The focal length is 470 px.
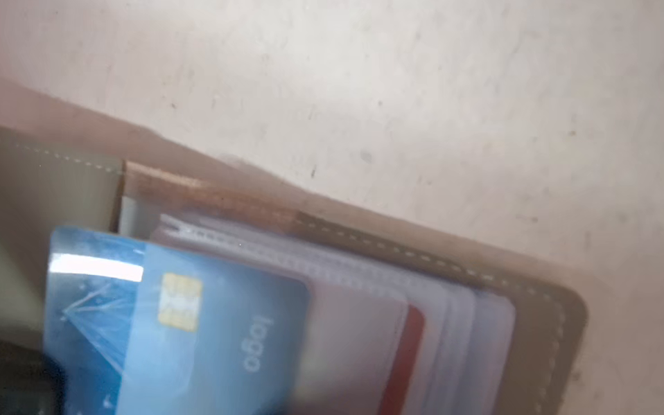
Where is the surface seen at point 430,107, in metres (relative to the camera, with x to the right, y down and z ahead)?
(0.019, -0.019, 0.097)

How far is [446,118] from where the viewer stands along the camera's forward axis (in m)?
0.097

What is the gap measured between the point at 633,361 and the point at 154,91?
0.114 meters

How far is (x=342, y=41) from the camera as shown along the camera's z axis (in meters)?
0.100

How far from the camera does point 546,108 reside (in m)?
0.093

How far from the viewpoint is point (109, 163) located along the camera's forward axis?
0.344 feet

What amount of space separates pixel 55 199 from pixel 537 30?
4.36 inches

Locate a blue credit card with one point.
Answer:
[101, 349]

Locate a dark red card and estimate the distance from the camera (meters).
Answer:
(396, 406), 0.095 meters

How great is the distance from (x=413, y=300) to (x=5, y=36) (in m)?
0.127

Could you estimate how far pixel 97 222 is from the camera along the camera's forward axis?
10.6 centimetres

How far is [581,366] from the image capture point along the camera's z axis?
9.6cm

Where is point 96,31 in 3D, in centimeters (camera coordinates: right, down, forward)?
(-6.1, -4.3, 11.3)

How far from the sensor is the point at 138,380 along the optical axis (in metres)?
0.096

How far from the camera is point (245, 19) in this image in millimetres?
104

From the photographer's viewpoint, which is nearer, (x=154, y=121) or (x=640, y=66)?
(x=640, y=66)

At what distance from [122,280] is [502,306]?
7.7 centimetres
